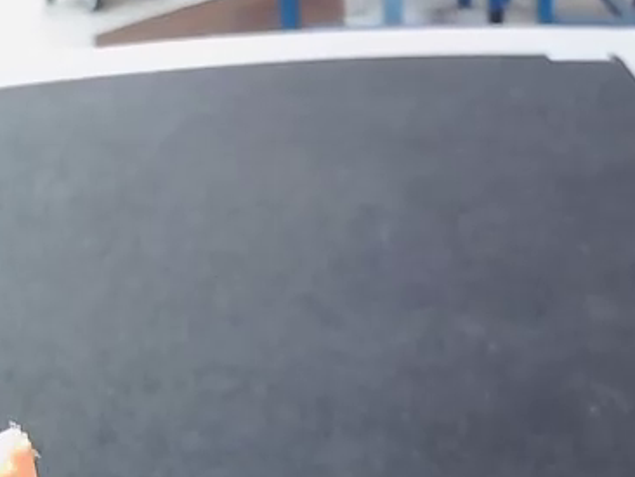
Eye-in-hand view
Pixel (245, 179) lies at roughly 69.2 cm from the camera.
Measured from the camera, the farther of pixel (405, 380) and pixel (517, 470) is pixel (405, 380).
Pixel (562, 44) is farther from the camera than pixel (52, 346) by 49.0 cm.
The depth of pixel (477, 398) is 43.9 cm.
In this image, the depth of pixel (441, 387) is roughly 44.9 cm.
